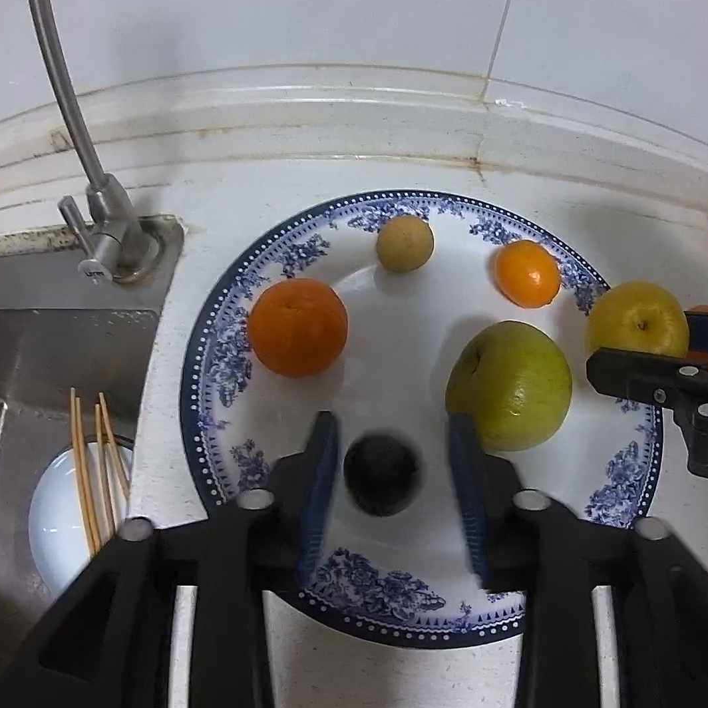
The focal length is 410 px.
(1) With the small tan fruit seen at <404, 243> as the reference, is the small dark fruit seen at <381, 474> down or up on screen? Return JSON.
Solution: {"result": "down"}
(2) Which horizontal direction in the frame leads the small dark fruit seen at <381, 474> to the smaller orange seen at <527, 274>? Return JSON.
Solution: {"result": "right"}
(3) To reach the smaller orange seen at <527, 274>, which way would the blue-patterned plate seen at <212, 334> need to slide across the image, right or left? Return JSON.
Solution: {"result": "right"}
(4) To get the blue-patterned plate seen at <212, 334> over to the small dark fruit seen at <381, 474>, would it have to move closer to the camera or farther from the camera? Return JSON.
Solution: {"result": "closer"}
